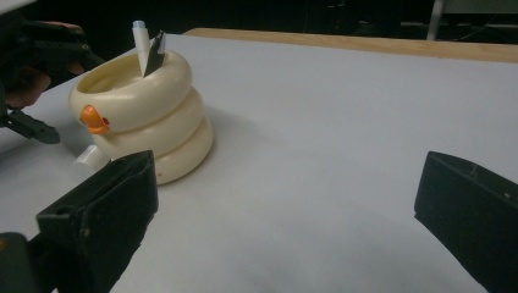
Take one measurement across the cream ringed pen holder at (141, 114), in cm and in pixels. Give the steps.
Actual size ≈ 12.8 cm
Edges: (116, 59), (175, 178)
Size in the image = √((175 - 116)² + (178 - 59)²) = 133 px
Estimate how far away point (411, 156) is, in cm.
21.9
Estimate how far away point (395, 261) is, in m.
0.161
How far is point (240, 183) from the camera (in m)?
0.234
